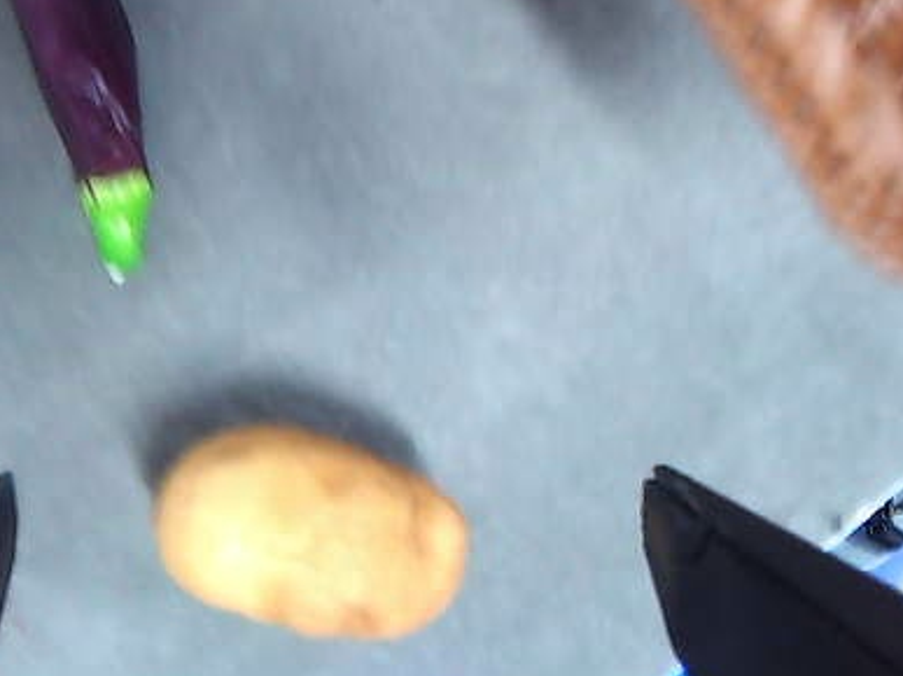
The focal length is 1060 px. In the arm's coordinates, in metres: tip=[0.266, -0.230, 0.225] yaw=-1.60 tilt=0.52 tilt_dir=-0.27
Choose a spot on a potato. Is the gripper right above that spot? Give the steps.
Potato: at (285, 525)
Where the gripper would land: (253, 475)
Offset right in the picture ≈ 0.008 m
Offset up in the picture ≈ -0.013 m
Picture right, in the arm's axes = (cos(yaw), sin(yaw)) = (cos(-1.60), sin(-1.60)) = (-0.029, -1.000)
Picture up, in the arm's axes = (-sin(yaw), cos(yaw)) = (1.000, -0.029)
Move = offset right × picture right + offset up × picture up = 0.008 × (-0.029, -1.000) + (-0.013) × (1.000, -0.029) = (-0.013, -0.008) m
Target = tip + move = (0.266, -0.230) + (-0.013, -0.008) = (0.253, -0.238) m
Distance to move = √((-0.013)² + (-0.008)²) = 0.015 m
Lined up (within 0.02 m)? 0.015 < 0.02, so yes
